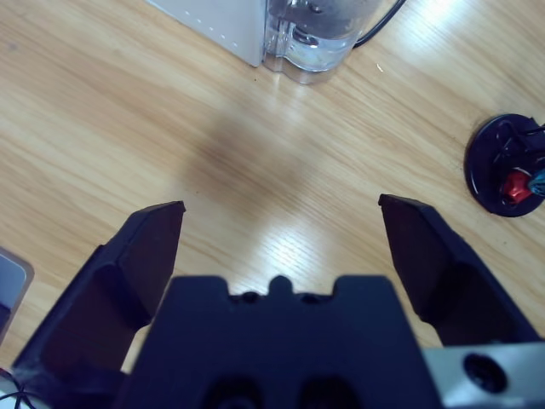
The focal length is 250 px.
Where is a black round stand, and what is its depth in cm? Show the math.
Position in the image: (502, 146)
Endpoints: (504, 115), (504, 216)
Apparent size = 216 − 115 = 101 px
Physical size ≈ 10.7 cm
Distance from the camera = focal length × physical size ÷ apparent size = 250 × 10.7 ÷ 101 = 26.5 cm
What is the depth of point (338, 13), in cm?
15.4
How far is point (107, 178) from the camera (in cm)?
23.6
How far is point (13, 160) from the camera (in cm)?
22.6
